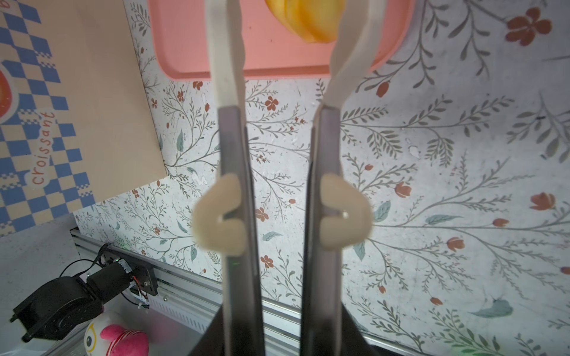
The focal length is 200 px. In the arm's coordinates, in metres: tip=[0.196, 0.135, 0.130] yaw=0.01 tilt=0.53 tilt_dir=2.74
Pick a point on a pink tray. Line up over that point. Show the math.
Pink tray: pixel (280, 56)
Where the gripper would land: (338, 197)
Offset right in the picture ≈ -0.060 m
Offset up in the picture ≈ 0.123 m
Picture right, in the arm's axes = (cos(yaw), sin(yaw)) = (cos(0.01), sin(0.01)) = (1.000, 0.010)
Picture up, in the arm's axes = (-sin(yaw), cos(yaw)) = (-0.010, 1.000)
Move = offset right · picture right + offset up · picture up = -0.060 · (1.000, 0.010) + 0.123 · (-0.010, 1.000) = (-0.061, 0.122) m
New position = tip + move = (0.196, 0.135) + (-0.061, 0.122) = (0.135, 0.257) m
Distance to move = √((-0.061)² + 0.122²) = 0.136 m
Lined up before the move (within 0.02 m)? 0.136 ≥ 0.02, so no
